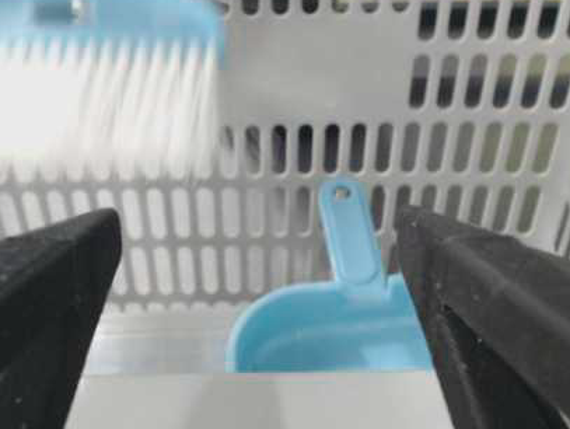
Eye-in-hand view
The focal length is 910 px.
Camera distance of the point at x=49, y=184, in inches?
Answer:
About 19.1 inches.
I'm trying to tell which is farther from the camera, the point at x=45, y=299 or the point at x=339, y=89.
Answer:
The point at x=339, y=89 is further away.
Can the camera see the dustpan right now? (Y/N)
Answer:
Y
